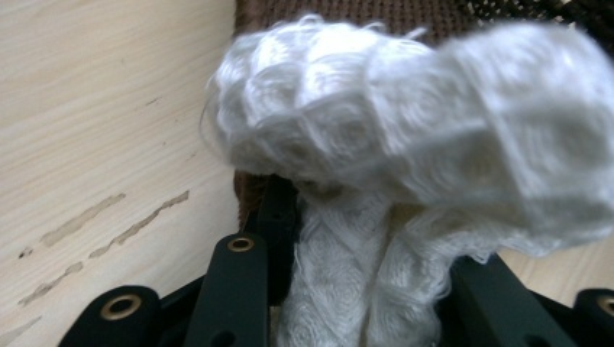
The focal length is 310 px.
Q: is the camera less than 4 inches away from point 44,114
A: No
B: Yes
A: A
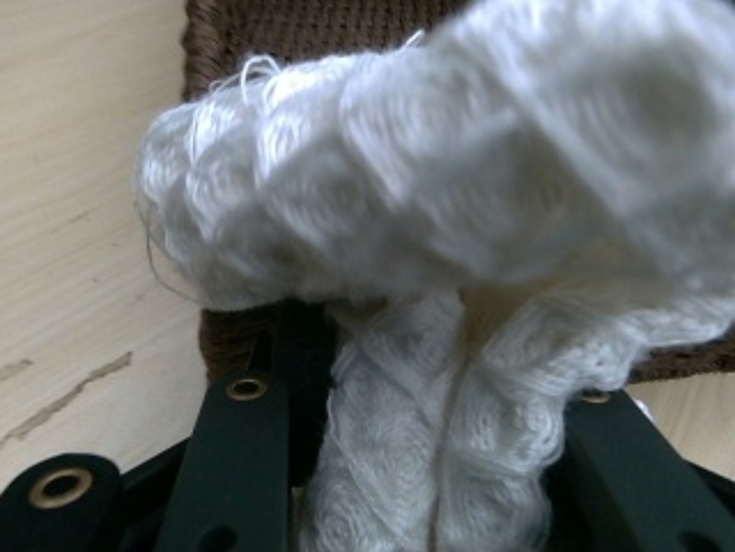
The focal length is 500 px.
Q: is the camera less than 3.3 inches away from the cloth at 499,173
A: No
B: Yes
A: B
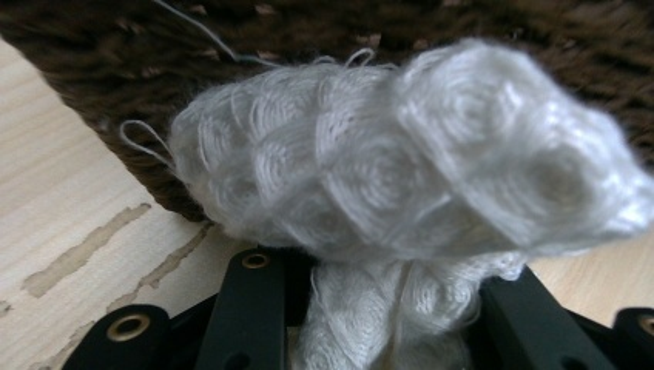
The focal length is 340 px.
Q: is the camera less than 5 inches away from the white cloth at 401,193
A: No
B: Yes
A: B
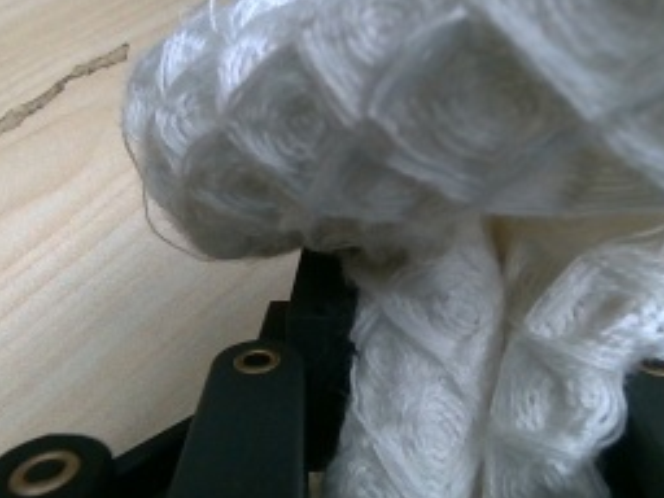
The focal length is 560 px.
Q: is the camera less than 5 inches away from the cloth at 496,89
A: Yes
B: No
A: A
